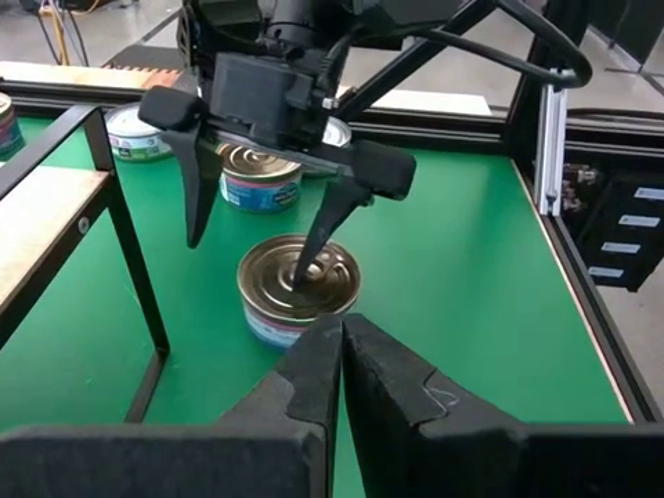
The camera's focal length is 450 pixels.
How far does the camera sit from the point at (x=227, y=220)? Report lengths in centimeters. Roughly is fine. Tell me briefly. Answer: Seen from the camera, the point at (x=227, y=220) lies at a depth of 41 centimeters.
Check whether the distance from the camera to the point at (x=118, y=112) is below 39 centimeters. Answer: Nope
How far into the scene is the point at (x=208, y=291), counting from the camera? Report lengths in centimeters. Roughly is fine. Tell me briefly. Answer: Along the camera's viewing axis, the point at (x=208, y=291) is 34 centimeters out.
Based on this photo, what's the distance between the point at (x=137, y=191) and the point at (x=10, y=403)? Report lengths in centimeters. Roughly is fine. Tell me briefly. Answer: Measured point to point, the point at (x=137, y=191) and the point at (x=10, y=403) are 23 centimeters apart.
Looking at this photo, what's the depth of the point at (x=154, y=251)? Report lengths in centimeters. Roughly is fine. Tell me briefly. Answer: The camera sees the point at (x=154, y=251) at a depth of 37 centimeters.
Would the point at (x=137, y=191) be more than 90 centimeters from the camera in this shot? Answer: Nope
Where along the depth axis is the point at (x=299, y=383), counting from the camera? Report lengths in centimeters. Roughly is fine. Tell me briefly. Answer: From the viewpoint of this photo, the point at (x=299, y=383) is 7 centimeters away.
